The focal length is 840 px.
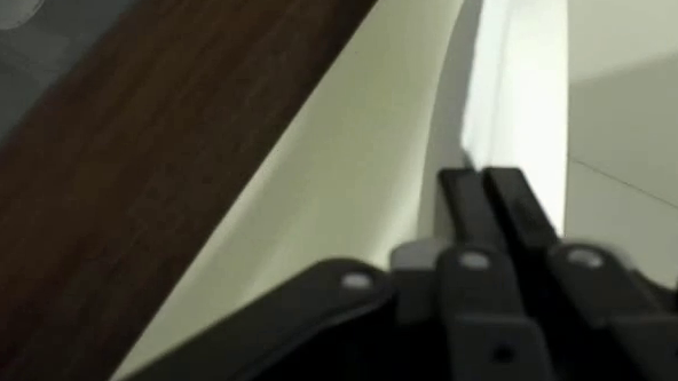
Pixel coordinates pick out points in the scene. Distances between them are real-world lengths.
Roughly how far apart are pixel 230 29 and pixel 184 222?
0.05m

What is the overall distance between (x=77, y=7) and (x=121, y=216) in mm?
527

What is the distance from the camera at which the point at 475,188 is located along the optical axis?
0.517ft

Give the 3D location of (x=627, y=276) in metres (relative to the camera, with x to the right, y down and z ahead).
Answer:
(0.042, 0.012, 0.125)

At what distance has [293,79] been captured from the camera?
0.669ft

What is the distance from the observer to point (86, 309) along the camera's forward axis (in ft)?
0.56

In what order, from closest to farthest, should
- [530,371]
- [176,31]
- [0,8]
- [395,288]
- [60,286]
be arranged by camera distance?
[530,371], [395,288], [60,286], [176,31], [0,8]

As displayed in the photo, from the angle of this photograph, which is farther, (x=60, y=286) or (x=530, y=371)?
(x=60, y=286)

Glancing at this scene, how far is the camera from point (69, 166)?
18.6 centimetres

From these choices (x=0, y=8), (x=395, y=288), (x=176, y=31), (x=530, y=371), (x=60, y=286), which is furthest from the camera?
(x=0, y=8)

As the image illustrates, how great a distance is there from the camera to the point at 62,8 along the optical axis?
657 mm

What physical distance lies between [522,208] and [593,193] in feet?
1.66

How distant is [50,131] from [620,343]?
137mm

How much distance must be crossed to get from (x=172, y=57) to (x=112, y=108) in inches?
0.78

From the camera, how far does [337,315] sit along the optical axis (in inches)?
4.48

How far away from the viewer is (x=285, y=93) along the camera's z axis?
0.663 ft

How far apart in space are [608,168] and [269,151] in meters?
0.49

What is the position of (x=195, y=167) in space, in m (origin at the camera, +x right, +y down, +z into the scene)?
(-0.033, -0.005, 0.190)

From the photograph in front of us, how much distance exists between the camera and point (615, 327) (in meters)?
0.11

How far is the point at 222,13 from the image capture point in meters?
0.21

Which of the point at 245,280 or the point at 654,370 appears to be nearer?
the point at 654,370

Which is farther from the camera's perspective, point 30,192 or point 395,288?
point 30,192

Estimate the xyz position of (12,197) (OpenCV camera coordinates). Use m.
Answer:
(-0.071, 0.001, 0.181)
